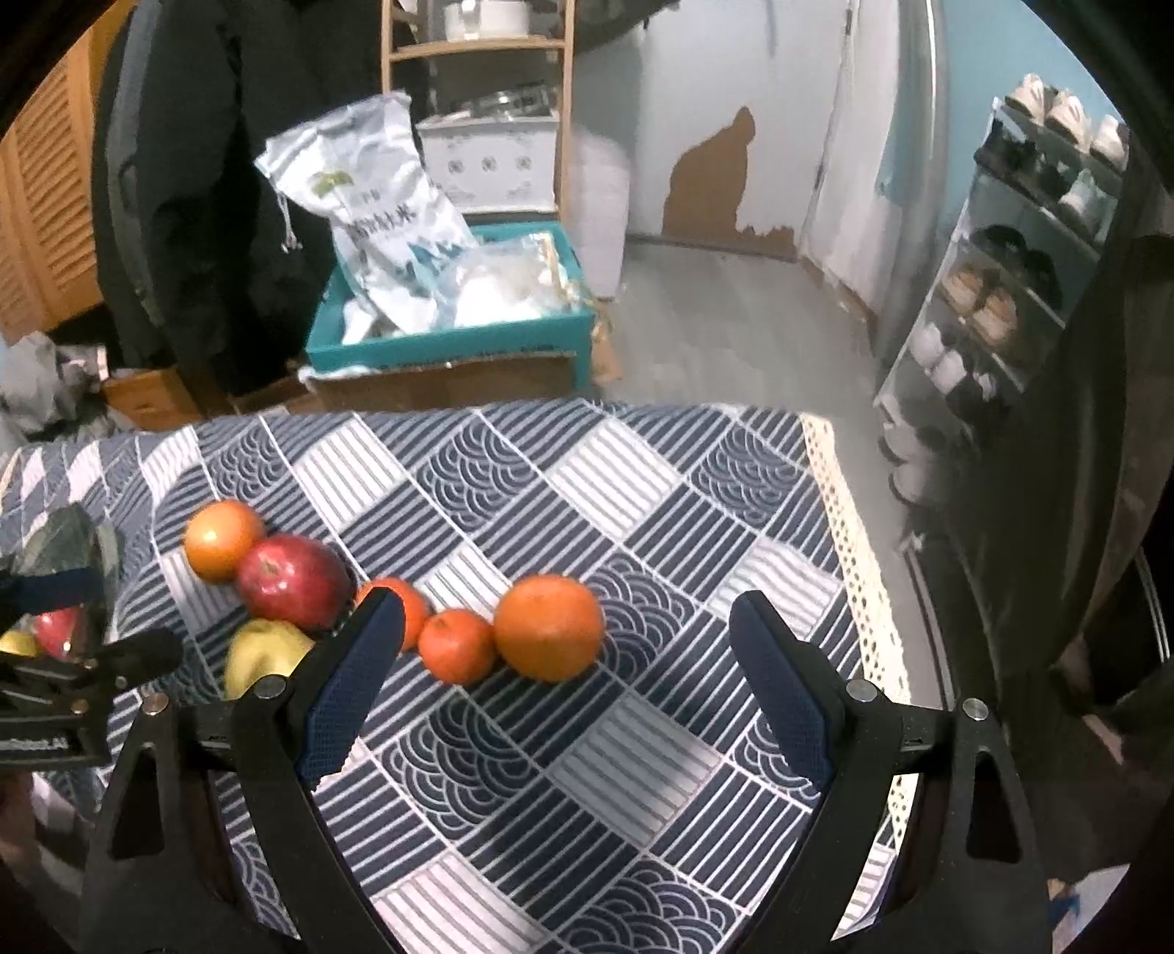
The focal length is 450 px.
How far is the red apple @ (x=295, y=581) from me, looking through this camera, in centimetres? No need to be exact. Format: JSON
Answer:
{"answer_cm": 23}
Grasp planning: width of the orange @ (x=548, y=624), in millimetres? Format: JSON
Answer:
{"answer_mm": 60}
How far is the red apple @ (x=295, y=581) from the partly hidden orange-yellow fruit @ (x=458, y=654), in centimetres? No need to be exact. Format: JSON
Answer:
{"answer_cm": 11}
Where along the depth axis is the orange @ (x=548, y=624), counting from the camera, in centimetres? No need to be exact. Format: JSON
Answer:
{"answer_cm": 23}
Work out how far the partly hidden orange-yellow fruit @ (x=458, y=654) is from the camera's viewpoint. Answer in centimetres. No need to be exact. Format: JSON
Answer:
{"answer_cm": 23}
